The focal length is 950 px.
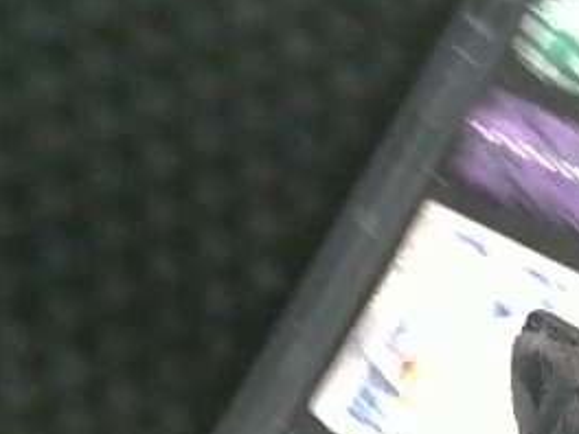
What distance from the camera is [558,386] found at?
0.130m

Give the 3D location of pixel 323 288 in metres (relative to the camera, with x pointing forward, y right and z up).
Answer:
(0.355, 0.012, -0.026)

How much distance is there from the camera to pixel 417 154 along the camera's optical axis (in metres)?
0.360

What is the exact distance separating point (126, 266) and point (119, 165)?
0.037 meters

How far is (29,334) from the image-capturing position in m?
0.333

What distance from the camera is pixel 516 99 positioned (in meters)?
0.355

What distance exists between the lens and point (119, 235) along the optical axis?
1.123 ft

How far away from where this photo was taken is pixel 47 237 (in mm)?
332

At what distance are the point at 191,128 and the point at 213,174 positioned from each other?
1.9 cm

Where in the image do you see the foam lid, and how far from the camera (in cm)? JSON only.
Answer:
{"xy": [53, 117], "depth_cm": 32.8}

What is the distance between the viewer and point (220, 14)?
350 millimetres

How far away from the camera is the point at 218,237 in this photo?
0.356 meters

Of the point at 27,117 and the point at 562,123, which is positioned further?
the point at 562,123

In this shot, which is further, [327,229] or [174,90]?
[327,229]

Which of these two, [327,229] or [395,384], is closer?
[395,384]

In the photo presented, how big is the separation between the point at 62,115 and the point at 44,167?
0.019 m

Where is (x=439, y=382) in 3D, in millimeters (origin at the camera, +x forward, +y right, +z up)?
(334, 52, -58)

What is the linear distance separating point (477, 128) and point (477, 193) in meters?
0.024
